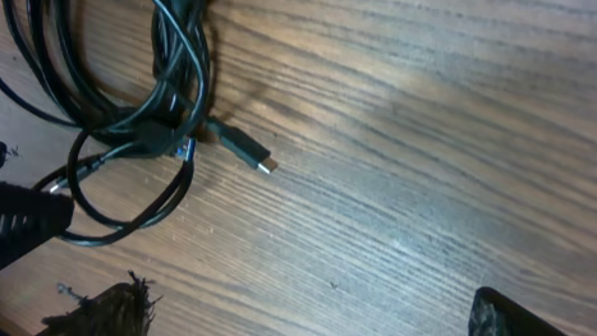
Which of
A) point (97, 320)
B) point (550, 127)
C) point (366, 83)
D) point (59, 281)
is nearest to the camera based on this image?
point (97, 320)

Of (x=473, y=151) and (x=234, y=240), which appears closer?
(x=473, y=151)

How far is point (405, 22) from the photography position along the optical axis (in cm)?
17.4

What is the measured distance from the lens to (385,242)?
215 mm

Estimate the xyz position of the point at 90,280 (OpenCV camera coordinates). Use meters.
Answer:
(-0.166, 0.090, 0.339)

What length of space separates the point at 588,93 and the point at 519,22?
0.04 metres

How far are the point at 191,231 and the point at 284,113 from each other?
110mm

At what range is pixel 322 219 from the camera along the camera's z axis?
22.6 cm

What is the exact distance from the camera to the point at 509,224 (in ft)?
0.61

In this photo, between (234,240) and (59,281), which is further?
(59,281)

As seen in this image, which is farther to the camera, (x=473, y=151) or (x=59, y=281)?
(x=59, y=281)

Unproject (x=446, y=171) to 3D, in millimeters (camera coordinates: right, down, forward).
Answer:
(69, 2, 189)

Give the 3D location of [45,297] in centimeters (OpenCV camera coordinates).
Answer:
(-22.5, 11.5, 37.7)

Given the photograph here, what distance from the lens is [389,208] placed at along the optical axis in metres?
0.21

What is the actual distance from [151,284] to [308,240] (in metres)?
0.14

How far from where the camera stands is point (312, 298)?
0.814ft

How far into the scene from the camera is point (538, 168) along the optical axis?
17.2cm

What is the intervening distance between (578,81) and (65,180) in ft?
0.99

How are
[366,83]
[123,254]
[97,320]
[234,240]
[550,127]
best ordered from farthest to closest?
[123,254] → [234,240] → [366,83] → [550,127] → [97,320]

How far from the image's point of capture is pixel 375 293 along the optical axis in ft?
0.75

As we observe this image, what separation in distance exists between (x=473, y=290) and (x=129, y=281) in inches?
9.58

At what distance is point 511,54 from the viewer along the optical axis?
16.2 cm
